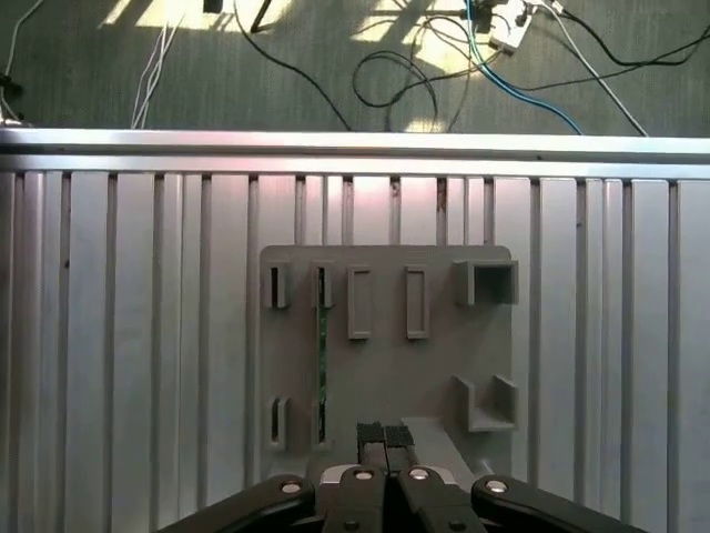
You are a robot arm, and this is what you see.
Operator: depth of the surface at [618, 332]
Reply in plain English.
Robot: Around 37 centimeters.
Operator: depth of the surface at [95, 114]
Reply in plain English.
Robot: Around 121 centimeters.
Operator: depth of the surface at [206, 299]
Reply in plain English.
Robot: Around 37 centimeters.
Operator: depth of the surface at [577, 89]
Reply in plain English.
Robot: Around 122 centimeters.
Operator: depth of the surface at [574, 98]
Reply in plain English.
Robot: Around 122 centimeters.
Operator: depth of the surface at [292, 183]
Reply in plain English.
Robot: Around 37 centimeters.
